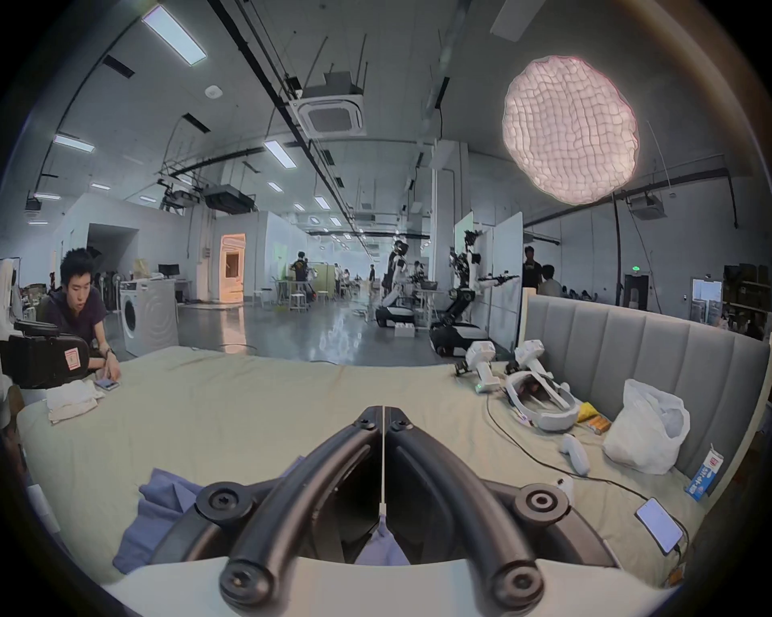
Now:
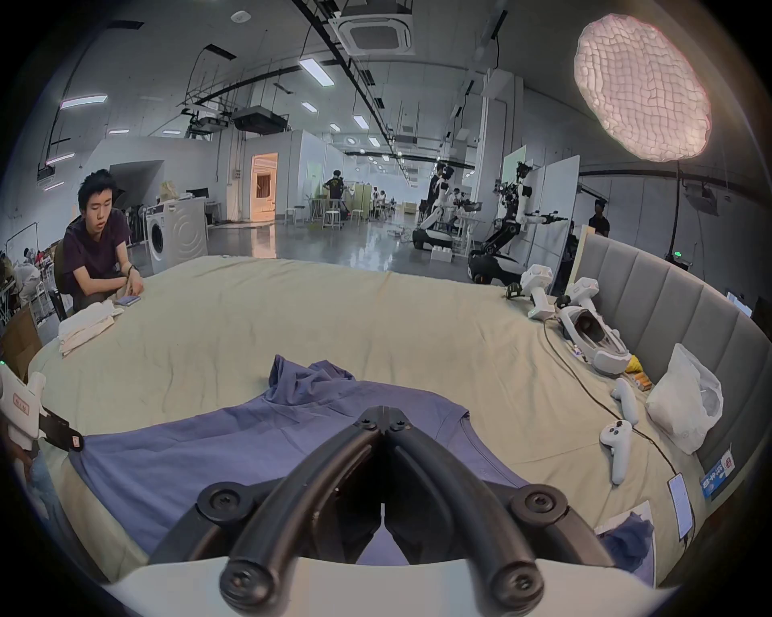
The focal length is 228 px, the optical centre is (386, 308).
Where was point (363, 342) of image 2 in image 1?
[314, 439]
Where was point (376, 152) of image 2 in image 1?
[339, 231]
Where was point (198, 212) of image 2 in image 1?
[169, 294]
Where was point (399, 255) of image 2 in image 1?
[366, 334]
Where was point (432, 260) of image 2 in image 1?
[396, 337]
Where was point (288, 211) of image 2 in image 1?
[256, 293]
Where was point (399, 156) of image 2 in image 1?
[360, 233]
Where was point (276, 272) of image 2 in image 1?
[240, 371]
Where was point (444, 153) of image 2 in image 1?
[401, 227]
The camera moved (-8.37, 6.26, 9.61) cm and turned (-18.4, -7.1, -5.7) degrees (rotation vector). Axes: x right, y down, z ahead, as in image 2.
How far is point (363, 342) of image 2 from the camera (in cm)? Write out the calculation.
In image 1: (314, 439)
Lens distortion: too large to triangulate
Depth by eye ≈ 47.5 cm
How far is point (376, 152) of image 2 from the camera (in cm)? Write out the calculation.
In image 1: (339, 231)
Lens distortion: too large to triangulate
Depth by eye ≈ 582.8 cm
